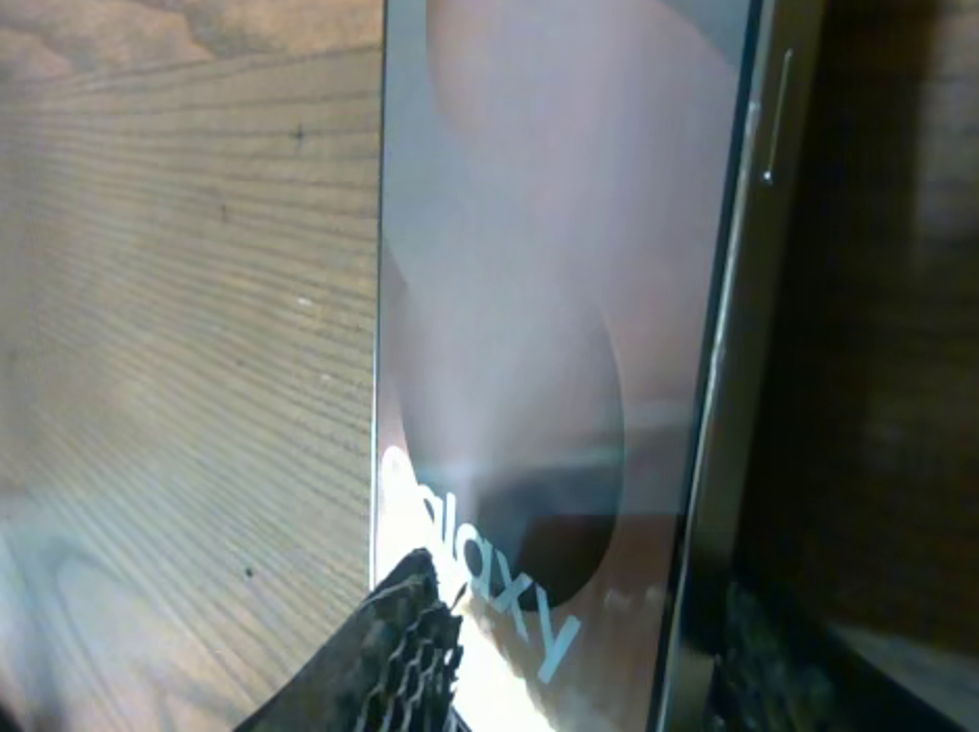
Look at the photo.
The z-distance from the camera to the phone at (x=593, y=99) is 0.080 m.
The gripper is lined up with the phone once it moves 0.005 m right and 0.065 m up.
